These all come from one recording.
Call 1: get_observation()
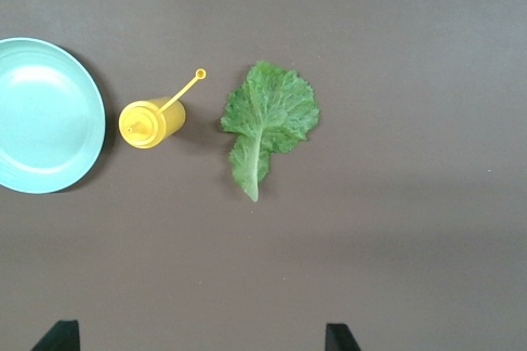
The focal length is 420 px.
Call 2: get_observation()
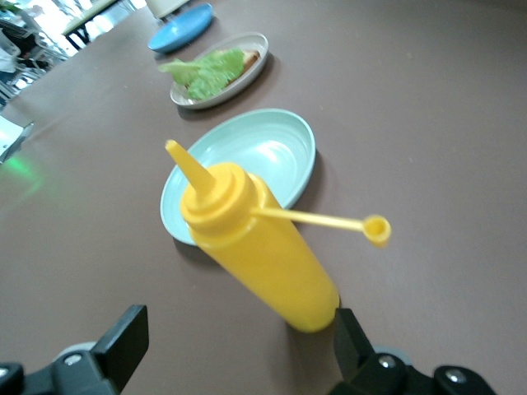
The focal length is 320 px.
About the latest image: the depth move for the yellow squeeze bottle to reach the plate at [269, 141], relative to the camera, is farther
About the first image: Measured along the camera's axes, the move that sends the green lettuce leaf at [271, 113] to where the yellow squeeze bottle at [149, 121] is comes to 12.9 centimeters left, 2.9 centimeters down and 12.7 centimeters back.
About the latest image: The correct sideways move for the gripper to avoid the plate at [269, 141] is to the left.
